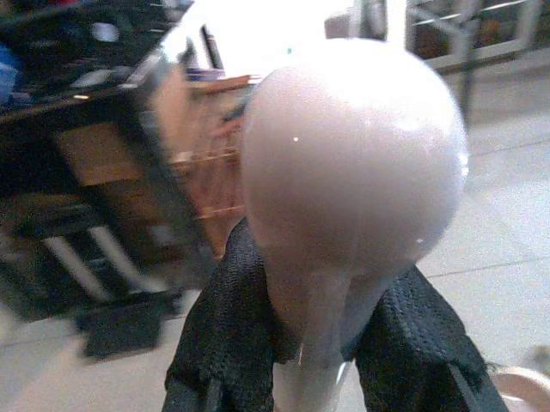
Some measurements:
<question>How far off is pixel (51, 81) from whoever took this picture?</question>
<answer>~0.843 m</answer>
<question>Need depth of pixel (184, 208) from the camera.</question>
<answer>~0.903 m</answer>
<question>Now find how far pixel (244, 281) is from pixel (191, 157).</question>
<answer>~0.858 m</answer>
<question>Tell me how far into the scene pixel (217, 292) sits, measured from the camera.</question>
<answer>~0.065 m</answer>
